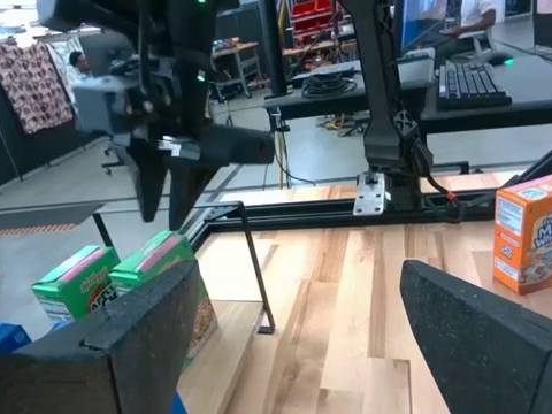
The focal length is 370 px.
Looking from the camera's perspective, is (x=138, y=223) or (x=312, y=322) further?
(x=138, y=223)

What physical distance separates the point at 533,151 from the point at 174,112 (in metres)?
3.053

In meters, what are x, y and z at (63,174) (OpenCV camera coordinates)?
(-2.806, -0.434, 4.838)

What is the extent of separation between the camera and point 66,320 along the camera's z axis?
34.4 centimetres

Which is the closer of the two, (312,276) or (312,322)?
(312,322)

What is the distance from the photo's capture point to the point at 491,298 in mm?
79

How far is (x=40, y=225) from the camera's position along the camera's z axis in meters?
3.322

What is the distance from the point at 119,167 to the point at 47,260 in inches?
80.38

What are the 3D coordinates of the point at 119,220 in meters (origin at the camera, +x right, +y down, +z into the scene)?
(-1.315, 0.110, 3.081)

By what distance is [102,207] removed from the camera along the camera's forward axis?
3.434 meters

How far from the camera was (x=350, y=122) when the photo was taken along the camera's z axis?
4.225m

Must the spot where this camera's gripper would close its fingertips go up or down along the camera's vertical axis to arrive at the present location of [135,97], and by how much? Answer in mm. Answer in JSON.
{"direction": "up", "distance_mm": 99}

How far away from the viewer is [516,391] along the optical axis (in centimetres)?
6.4

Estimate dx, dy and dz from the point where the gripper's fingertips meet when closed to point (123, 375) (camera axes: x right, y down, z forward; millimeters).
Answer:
(-33, 8, -48)

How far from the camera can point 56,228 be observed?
10.478 ft

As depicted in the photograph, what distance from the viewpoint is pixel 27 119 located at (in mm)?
4905

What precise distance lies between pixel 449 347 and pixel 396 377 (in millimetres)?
327

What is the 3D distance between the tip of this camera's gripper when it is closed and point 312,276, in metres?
0.442

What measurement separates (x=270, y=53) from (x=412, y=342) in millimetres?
883

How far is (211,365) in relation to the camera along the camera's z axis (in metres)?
0.371

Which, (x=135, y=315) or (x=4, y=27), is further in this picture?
(x=4, y=27)

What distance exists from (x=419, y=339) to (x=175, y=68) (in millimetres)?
273

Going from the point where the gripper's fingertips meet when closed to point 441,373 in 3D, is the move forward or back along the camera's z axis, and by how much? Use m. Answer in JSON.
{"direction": "back", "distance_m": 0.023}

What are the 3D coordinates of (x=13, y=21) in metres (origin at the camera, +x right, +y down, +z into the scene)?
(-3.489, -2.467, 4.835)

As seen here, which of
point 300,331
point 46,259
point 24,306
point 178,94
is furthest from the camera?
point 46,259

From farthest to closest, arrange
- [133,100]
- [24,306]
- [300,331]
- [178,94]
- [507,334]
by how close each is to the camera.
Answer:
[24,306] → [300,331] → [178,94] → [133,100] → [507,334]

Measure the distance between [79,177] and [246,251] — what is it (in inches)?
179.22
